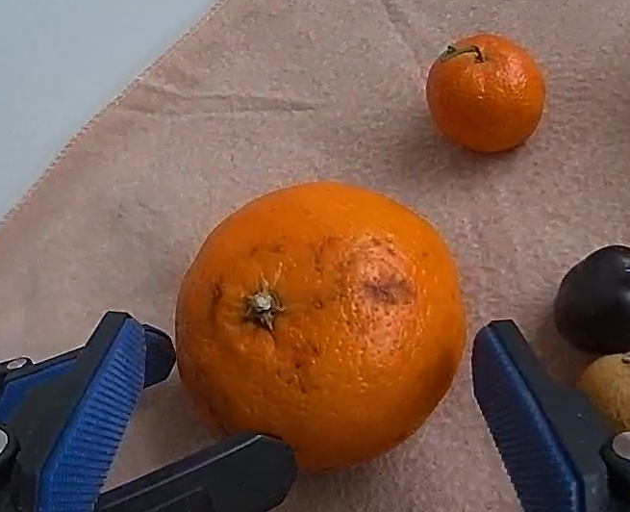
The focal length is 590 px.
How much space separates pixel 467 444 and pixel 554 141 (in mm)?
94

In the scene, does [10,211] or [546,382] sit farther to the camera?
[10,211]

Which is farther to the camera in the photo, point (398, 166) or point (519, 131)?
point (398, 166)

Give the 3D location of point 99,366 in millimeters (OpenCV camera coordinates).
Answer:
(-37, 20, 98)

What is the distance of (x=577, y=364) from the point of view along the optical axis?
14.0cm

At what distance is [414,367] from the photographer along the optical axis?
12.1 centimetres

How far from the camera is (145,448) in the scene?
176 mm

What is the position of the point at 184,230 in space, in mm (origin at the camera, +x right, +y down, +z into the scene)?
(-47, -9, 210)

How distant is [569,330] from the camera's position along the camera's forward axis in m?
0.137

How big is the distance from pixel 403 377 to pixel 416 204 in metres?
0.074

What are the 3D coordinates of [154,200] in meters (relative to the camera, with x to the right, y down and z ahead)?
(-0.062, -0.021, 0.223)

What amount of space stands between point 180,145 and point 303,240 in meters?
0.125

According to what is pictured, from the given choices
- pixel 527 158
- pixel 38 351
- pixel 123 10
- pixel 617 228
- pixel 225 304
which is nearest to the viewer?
pixel 225 304

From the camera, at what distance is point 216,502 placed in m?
0.107

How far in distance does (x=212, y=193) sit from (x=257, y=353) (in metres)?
0.106

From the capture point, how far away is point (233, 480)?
0.355ft

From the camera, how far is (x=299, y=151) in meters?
0.210

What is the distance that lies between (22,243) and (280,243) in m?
0.168

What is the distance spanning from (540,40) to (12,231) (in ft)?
0.770

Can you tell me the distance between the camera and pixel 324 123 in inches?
8.30

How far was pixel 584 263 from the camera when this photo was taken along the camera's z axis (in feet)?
0.452

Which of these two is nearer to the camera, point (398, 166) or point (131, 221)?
point (398, 166)

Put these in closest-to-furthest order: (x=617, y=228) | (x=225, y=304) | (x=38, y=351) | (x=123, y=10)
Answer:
(x=225, y=304) → (x=617, y=228) → (x=38, y=351) → (x=123, y=10)
